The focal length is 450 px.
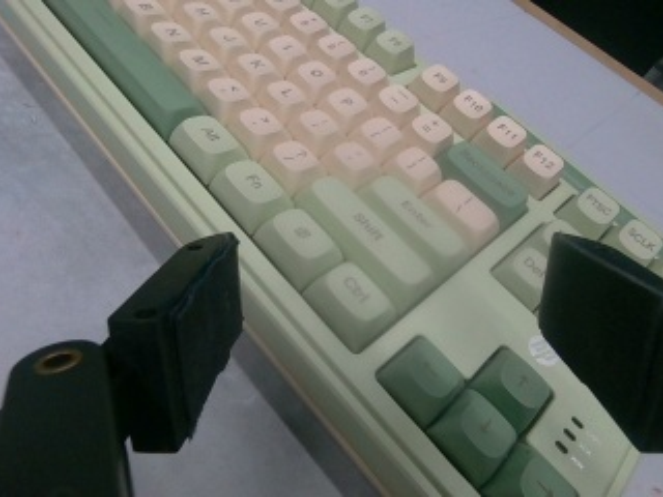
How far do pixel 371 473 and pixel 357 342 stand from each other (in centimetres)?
3.3

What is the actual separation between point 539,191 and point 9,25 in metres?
0.222

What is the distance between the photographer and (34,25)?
6.80 inches

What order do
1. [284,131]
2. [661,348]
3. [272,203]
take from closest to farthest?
1. [661,348]
2. [272,203]
3. [284,131]

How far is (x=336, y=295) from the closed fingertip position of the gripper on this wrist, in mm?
20

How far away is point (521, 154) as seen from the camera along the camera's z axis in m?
0.179

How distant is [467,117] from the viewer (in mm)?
183

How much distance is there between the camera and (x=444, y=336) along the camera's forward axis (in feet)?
0.431

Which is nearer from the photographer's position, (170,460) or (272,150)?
(170,460)

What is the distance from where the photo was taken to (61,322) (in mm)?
129

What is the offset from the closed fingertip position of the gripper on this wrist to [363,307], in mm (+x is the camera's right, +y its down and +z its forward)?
(-6, 10, 12)

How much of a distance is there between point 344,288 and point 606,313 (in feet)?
0.216

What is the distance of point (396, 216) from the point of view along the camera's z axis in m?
0.147

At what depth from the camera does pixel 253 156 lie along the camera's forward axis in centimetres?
15.3

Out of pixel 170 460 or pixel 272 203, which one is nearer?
pixel 170 460

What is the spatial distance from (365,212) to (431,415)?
0.064 m

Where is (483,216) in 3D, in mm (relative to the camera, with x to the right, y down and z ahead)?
(53, -11, 154)

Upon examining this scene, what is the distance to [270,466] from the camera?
4.77 inches

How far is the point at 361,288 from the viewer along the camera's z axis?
4.98 inches

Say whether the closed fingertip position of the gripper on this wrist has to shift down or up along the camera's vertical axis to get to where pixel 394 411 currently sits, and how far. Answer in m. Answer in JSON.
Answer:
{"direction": "down", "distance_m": 0.035}

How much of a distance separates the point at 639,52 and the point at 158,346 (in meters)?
1.748

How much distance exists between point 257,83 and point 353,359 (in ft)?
0.360

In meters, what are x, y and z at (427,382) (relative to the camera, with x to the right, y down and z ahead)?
(0.025, 0.035, 0.115)

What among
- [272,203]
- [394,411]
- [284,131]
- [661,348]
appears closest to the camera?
[661,348]

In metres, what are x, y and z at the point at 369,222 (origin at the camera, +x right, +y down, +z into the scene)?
(0.012, -0.008, 0.142)

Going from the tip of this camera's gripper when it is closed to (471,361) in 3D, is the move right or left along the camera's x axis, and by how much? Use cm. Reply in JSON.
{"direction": "right", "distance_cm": 2.6}

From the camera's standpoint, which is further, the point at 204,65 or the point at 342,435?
the point at 204,65
